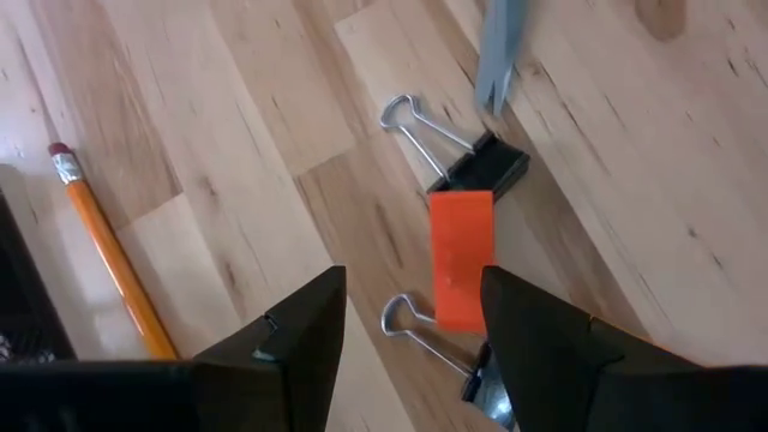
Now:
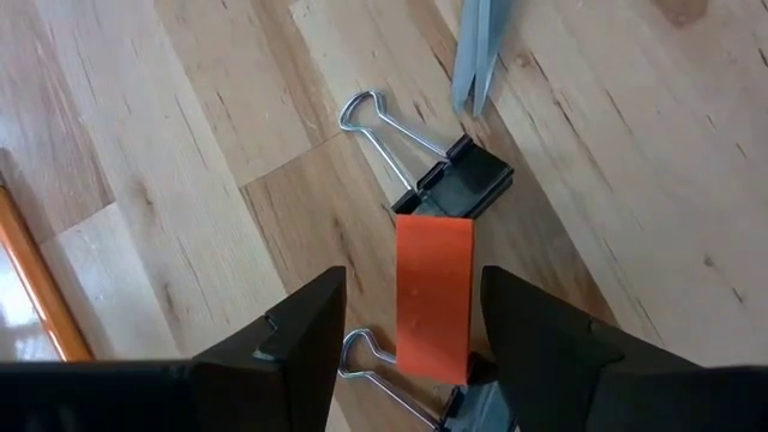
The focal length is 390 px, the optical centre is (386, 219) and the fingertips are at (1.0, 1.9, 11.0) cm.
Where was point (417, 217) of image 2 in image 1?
[446, 193]
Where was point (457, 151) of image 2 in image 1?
[482, 145]
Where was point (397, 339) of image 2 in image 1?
[434, 299]
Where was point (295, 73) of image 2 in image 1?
[341, 81]
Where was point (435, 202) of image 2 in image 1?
[463, 186]
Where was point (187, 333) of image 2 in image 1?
[248, 305]
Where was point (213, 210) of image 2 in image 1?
[269, 199]
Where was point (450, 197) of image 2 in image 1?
[475, 182]
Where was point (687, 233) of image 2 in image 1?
[674, 210]
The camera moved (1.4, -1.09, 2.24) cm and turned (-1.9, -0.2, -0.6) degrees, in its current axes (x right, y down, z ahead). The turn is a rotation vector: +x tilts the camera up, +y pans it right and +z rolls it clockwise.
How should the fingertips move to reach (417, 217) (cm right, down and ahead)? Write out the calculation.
In image 1: (446, 193)
Lens distortion: small
Without the rotation = (446, 193) rotated by (1.9, 0.2, 0.6) degrees = (448, 181)
Shift in y = 181 - 217 = -36 px
Pixels from centre = 181 - 219 = -38 px
Depth = (focal length * move down - pixels from centre * move ahead) / shift = (390 * (-1.09) - (-38) * 2.24) / (-36) = (-425.1 - (-85.12)) / (-36) = -339.98 / (-36) = 9.4 cm
Right of the camera = (x - centre x) * depth / focal length = (417 - 386) * 9.4 / 390 = 0.7 cm
Down from the camera = (y - centre y) * depth / focal length = (217 - 219) * 9.4 / 390 = 0.0 cm
Offset = (right, down, depth) - fingertips = (0.7, 0.0, 9.4) - (1.0, 1.9, 11.0) = (-0.3, -1.9, -1.6) cm
If I closed now, would that point be between the fingertips? no
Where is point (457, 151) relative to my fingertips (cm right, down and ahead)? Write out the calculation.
In image 1: (482, 145)
Lens distortion: small
Without the rotation = (482, 145) rotated by (1.9, 0.2, 0.6) degrees = (485, 132)
Shift in x = 485 - 457 = 28 px
Pixels from centre = 485 - 386 = 99 px
Depth = (focal length * move right - pixels from centre * move ahead) / shift = (390 * 1.4 - 99 * 2.24) / 28 = (546 - 221.76) / 28 = 324.24 / 28 = 11.6 cm
Right of the camera = (x - centre x) * depth / focal length = (457 - 386) * 11.6 / 390 = 2.1 cm
Down from the camera = (y - centre y) * depth / focal length = (151 - 219) * 11.6 / 390 = -2.0 cm
Offset = (right, down, depth) - fingertips = (2.1, -2.0, 11.6) - (1.0, 1.9, 11.0) = (1.1, -3.9, 0.6) cm
If I closed now, would that point be between the fingertips? no
